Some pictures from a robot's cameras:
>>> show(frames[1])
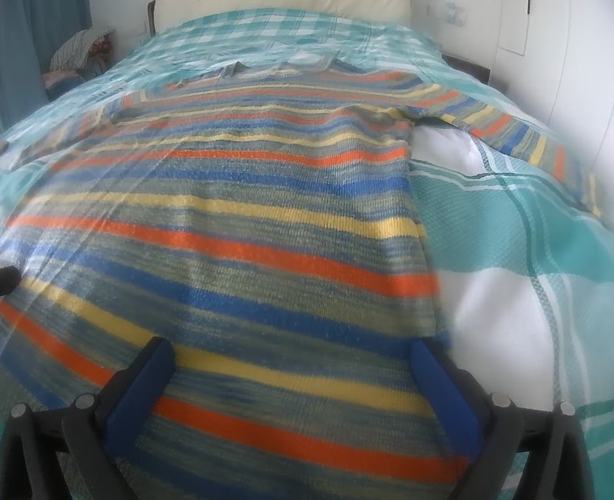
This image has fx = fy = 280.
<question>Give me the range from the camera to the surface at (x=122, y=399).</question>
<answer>5.7 centimetres.</answer>
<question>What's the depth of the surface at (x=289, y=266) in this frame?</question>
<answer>11.2 centimetres.</answer>
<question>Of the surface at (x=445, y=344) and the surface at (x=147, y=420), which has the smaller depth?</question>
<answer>The surface at (x=147, y=420).</answer>
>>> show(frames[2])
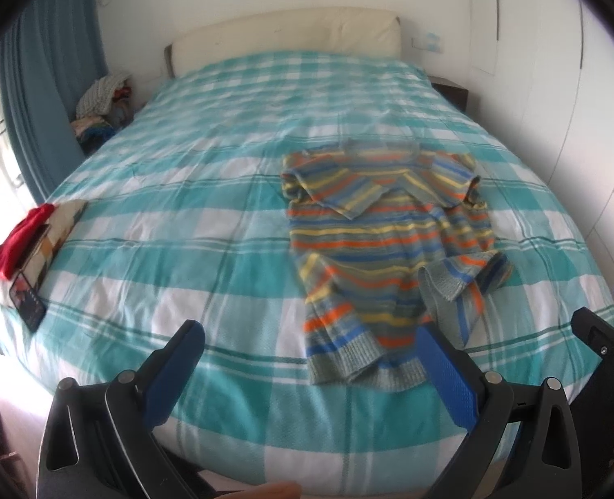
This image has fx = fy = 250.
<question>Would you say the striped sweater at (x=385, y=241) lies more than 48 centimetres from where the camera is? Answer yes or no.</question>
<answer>No.</answer>
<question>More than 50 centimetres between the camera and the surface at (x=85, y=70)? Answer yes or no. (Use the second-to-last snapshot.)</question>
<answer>Yes.</answer>
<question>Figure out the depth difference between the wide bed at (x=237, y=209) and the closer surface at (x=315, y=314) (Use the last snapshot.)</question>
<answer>17.7 centimetres.</answer>
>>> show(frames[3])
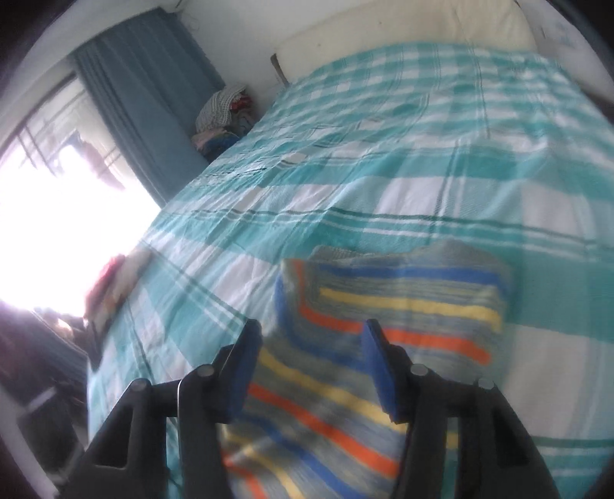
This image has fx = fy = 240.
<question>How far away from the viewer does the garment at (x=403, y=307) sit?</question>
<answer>17.2 centimetres.</answer>
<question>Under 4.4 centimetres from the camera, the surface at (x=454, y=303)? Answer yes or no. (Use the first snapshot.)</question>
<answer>No.</answer>
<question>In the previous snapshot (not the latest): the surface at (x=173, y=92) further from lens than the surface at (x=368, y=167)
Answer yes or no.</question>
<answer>Yes.</answer>
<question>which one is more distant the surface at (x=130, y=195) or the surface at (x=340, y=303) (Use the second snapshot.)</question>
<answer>The surface at (x=130, y=195).</answer>
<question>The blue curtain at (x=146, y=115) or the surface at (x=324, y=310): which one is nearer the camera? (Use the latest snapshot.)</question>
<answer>The surface at (x=324, y=310).</answer>
